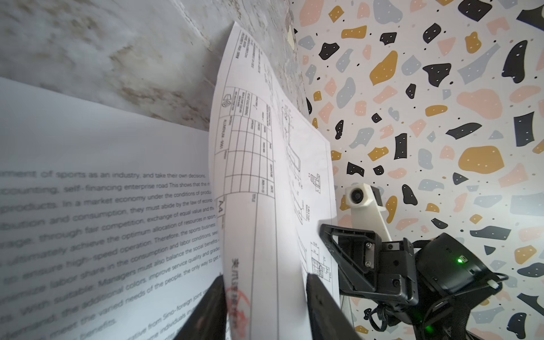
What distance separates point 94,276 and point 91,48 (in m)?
0.109

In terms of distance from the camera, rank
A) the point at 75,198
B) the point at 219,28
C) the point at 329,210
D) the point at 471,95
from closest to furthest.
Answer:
1. the point at 75,198
2. the point at 219,28
3. the point at 329,210
4. the point at 471,95

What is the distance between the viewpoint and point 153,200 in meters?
0.118

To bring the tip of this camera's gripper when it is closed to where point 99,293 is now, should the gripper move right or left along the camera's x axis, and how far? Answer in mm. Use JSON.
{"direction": "left", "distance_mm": 81}

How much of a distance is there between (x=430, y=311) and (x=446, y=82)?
38.3cm

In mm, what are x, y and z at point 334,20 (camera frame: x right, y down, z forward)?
(144, -325, 414)

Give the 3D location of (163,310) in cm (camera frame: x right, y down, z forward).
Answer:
(-6.4, 7.5, 11.6)

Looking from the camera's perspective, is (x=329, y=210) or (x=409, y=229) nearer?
(x=329, y=210)

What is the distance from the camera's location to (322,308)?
71mm

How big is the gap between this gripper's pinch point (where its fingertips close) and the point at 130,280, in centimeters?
7.5

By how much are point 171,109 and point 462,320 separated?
36.7 centimetres

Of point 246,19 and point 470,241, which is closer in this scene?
point 246,19

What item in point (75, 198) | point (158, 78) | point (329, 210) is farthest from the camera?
point (329, 210)

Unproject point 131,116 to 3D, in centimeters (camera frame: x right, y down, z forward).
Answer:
(-8.1, -3.5, 11.3)

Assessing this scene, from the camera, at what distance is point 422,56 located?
1.219 feet

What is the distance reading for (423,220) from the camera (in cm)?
44.4

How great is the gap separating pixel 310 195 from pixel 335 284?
9.3 cm

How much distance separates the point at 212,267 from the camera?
0.150 metres

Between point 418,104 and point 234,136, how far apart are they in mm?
454

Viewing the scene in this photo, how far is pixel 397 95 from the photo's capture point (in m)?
0.403

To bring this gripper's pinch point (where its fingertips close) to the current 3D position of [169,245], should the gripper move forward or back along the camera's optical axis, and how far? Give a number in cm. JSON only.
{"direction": "forward", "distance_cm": 2.9}

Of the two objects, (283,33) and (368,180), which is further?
(368,180)

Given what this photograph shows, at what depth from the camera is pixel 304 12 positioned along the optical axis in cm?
43.4

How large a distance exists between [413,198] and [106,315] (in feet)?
1.781

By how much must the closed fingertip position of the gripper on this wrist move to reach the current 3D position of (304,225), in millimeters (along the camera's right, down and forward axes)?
(37, -8, 97)

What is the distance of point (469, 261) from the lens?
0.716 ft

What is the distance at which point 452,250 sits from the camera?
9.11 inches
